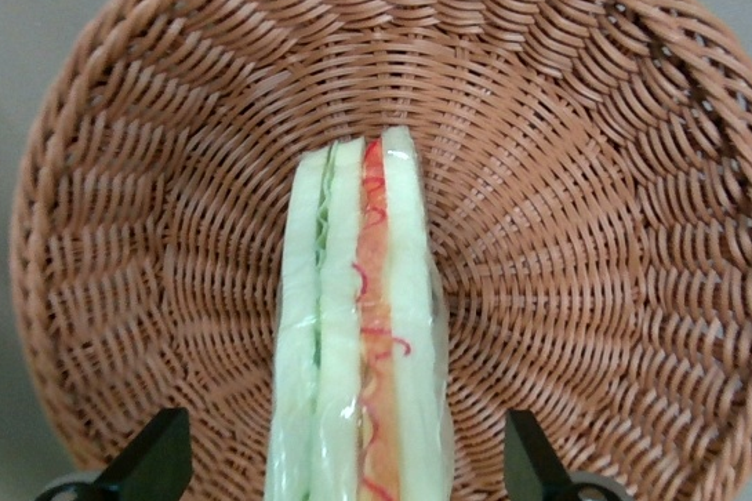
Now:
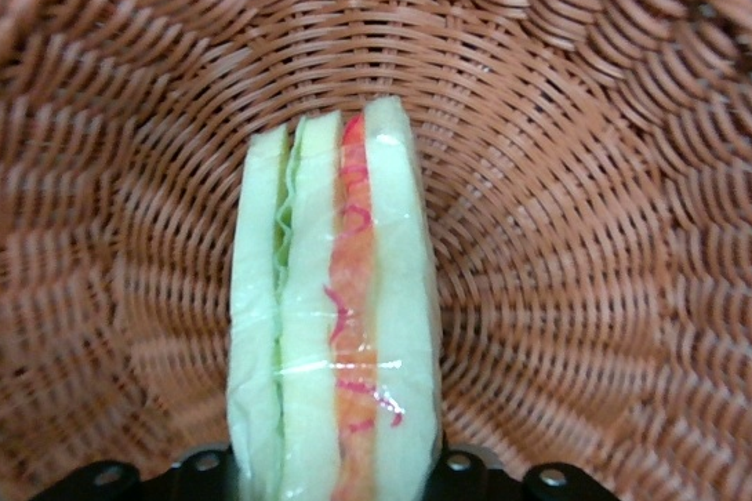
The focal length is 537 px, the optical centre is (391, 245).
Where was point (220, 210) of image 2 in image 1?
[260, 208]
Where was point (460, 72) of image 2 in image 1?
[466, 94]
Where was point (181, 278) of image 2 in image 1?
[223, 266]
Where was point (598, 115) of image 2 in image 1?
[582, 131]
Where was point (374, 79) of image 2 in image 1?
[395, 99]
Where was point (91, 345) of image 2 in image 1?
[143, 324]
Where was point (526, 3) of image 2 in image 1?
[522, 39]
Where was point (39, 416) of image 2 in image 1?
[102, 383]
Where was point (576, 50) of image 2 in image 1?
[563, 77]
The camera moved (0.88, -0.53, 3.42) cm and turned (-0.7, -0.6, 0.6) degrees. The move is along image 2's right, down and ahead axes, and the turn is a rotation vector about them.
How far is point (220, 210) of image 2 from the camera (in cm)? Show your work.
In image 1: (260, 208)
Lens distortion: small
With the camera's turn undone = (260, 208) rotated by (0.7, 0.6, -0.6) degrees = (265, 203)
Parallax in x = 265 - 220 = 45 px
Pixels from centre = 265 - 391 = -126 px
Depth = (focal length × move right - pixels from centre × move ahead) / parallax = (537 × 0.88 - (-126) × 3.42) / 45 = (472.56 - (-430.92)) / 45 = 903.48 / 45 = 20.1 cm
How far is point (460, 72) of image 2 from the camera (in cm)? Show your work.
In image 1: (466, 94)
Lens distortion: small
With the camera's turn undone = (466, 94) rotated by (0.7, 0.6, -0.6) degrees = (470, 86)
Parallax in y = 86 - 72 = 14 px
Pixels from centre = 86 - 245 = -159 px
Depth = (focal length × move down - pixels from centre × move ahead) / parallax = (537 × (-0.53) - (-159) × 3.42) / 14 = (-284.61 - (-543.78)) / 14 = 259.17 / 14 = 18.5 cm
